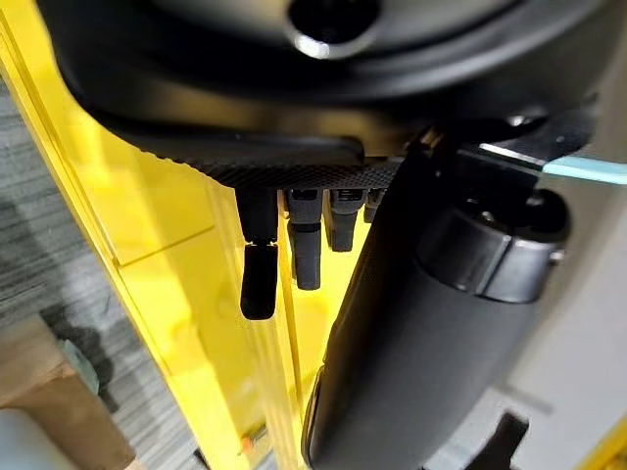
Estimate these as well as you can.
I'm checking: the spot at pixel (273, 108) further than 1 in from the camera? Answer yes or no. Yes
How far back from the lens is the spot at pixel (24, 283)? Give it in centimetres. Approximately 59.0 cm
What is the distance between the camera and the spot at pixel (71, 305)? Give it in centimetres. Approximately 66.7 cm
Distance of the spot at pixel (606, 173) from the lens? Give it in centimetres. Approximately 13.6 cm
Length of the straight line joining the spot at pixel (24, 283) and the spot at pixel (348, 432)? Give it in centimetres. Approximately 79.6 cm
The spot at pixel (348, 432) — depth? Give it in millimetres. Approximately 82 mm
